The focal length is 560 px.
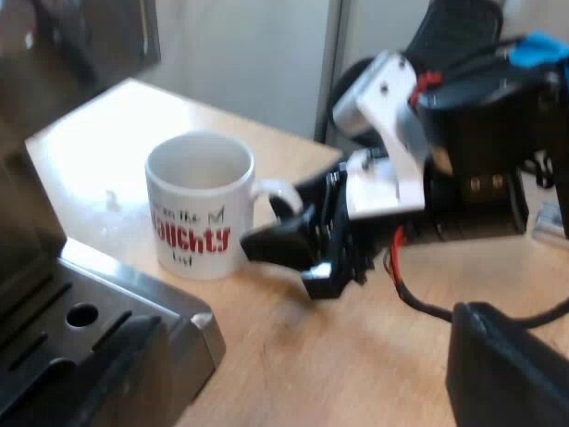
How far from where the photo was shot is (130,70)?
22.9 cm

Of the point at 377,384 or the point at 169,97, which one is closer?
the point at 377,384

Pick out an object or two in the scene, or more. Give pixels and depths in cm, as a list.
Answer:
- worktop (294,360): 39.8 cm
- drip tray (91,332): 33.6 cm
- espresso machine (26,259): 36.8 cm
- mug (201,205): 39.1 cm

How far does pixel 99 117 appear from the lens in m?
0.616

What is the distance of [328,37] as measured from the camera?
120.6 centimetres

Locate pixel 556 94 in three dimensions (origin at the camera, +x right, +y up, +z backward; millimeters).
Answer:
(125, 55, -259)

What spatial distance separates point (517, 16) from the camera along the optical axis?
3.621ft

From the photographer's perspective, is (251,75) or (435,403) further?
(251,75)

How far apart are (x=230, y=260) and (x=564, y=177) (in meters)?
0.248

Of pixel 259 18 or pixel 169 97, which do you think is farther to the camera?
pixel 259 18

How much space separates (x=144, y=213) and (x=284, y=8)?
83.7 centimetres

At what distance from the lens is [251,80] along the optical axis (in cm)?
136.3

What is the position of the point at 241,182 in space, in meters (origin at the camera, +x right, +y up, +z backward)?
(-0.031, 0.022, -0.398)

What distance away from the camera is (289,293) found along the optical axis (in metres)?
0.446

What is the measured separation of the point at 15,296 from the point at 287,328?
0.185 m

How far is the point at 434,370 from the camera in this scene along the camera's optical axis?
401mm

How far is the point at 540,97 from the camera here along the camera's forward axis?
261 millimetres

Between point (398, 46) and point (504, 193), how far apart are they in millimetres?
938
